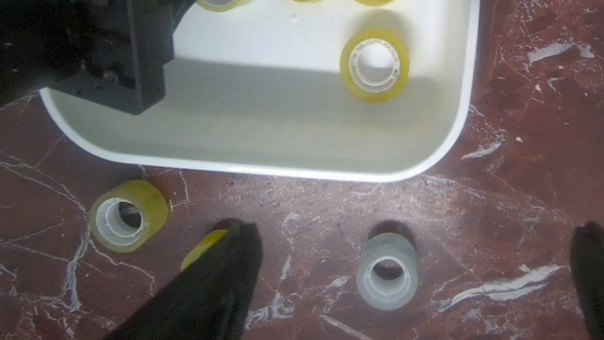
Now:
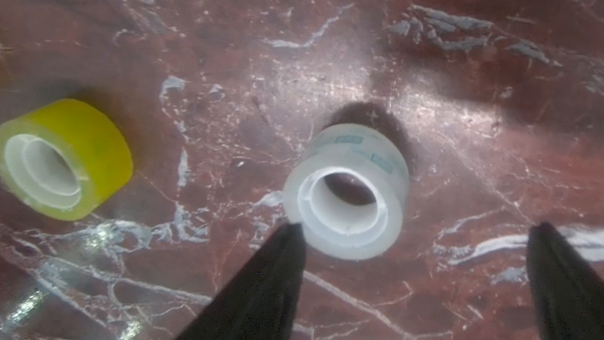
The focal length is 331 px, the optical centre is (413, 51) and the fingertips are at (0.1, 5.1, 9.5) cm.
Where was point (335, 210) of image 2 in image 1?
[380, 282]
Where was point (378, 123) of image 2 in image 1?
[402, 231]
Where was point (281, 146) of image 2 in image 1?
[348, 248]
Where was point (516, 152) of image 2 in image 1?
[469, 241]
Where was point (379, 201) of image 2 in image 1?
[405, 273]
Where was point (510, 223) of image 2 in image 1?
[469, 282]
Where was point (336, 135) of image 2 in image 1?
[381, 239]
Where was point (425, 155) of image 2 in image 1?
[426, 247]
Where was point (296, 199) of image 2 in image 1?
[363, 277]
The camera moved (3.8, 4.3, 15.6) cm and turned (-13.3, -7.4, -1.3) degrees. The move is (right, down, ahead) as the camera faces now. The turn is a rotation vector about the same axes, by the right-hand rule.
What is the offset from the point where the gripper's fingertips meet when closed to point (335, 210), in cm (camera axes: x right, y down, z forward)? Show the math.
Same point in image 1: (380, 282)
Lens distortion: small
With the camera's turn undone = (380, 282) rotated by (13.3, 7.4, 1.3) degrees = (421, 181)
Parallax in x = 421 - 335 = 86 px
Pixels from centre = 421 - 413 = 8 px
Depth = (focal length * move right - pixels from centre * move ahead) / parallax = (331 * 3.8 - 8 * 15.6) / 86 = (1257.8 - 124.8) / 86 = 1133 / 86 = 13.2 cm
Right of the camera ~ -3.1 cm
Down from the camera ~ 5.9 cm
From the fingertips = (right, down, depth) - fingertips = (-3.1, 5.9, 13.2) - (0.1, 5.1, 9.5) = (-3.2, 0.8, 3.7) cm
Between the fingers? no
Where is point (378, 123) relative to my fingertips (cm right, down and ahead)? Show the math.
Same point in image 1: (402, 231)
Lens distortion: small
With the camera's turn undone = (402, 231) rotated by (13.3, 7.4, 1.3) degrees = (441, 142)
Parallax in x = 441 - 378 = 63 px
Pixels from centre = 441 - 413 = 28 px
Depth = (focal length * move right - pixels from centre * move ahead) / parallax = (331 * 3.8 - 28 * 15.6) / 63 = (1257.8 - 436.8) / 63 = 821 / 63 = 13.0 cm
Right of the camera ~ -1.4 cm
Down from the camera ~ 2.6 cm
From the fingertips = (right, down, depth) - fingertips = (-1.4, 2.6, 13.0) - (0.1, 5.1, 9.5) = (-1.5, -2.5, 3.5) cm
Between the fingers? no
